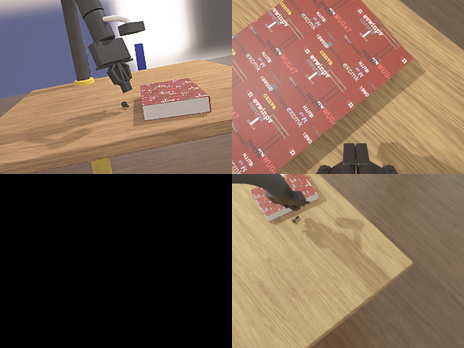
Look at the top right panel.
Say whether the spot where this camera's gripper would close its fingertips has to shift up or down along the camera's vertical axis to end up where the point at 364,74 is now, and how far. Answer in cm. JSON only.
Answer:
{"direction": "up", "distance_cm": 7.1}

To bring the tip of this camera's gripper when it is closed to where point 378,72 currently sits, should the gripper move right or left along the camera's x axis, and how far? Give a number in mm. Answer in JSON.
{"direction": "right", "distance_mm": 26}

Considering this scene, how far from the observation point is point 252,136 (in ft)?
0.468

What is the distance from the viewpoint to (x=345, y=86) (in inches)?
5.87

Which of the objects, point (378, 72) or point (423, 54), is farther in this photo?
point (423, 54)

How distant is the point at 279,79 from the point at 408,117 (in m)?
0.155

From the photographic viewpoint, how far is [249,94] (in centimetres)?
14.8

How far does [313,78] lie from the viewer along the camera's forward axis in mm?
150

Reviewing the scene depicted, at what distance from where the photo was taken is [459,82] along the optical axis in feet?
0.606

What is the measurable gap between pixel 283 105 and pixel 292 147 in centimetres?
4.2

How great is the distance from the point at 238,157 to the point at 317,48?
13.1 cm

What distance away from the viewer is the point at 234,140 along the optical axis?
0.466ft

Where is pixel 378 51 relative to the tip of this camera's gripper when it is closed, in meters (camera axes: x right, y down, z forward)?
(0.026, -0.095, 0.024)

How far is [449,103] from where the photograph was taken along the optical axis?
18.1 cm

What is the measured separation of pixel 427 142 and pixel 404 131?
0.100ft

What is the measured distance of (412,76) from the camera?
186mm

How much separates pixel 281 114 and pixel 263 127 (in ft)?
0.069

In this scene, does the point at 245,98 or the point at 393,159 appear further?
the point at 393,159

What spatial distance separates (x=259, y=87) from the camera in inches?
5.86

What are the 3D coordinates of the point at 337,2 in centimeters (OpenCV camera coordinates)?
(-1.2, -9.3, 16.1)

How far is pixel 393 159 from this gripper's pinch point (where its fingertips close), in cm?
7.0

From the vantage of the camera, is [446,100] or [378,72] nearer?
[378,72]

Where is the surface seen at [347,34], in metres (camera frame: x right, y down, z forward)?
(-0.001, -0.056, 0.156)

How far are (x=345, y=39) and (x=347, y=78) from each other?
0.138 feet

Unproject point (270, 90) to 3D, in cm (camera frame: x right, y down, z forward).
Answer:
(-7.9, 0.4, 14.8)
